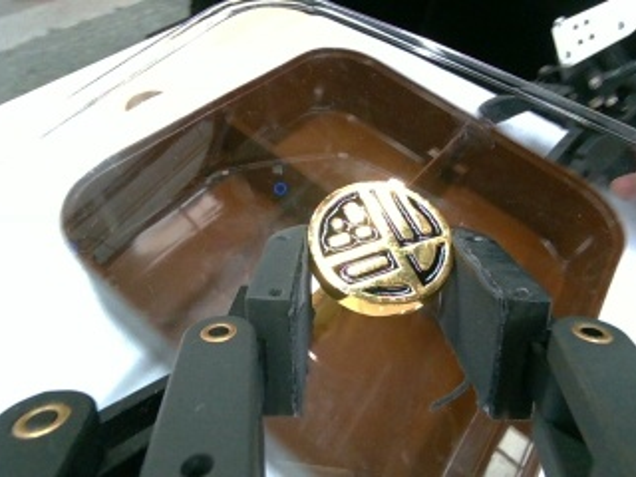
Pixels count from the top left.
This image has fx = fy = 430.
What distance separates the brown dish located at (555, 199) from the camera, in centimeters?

31.1

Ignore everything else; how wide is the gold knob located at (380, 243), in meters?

0.032

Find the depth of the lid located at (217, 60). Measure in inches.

15.8

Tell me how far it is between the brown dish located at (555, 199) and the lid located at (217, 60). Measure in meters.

0.316

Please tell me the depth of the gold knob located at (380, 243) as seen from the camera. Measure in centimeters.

9.7

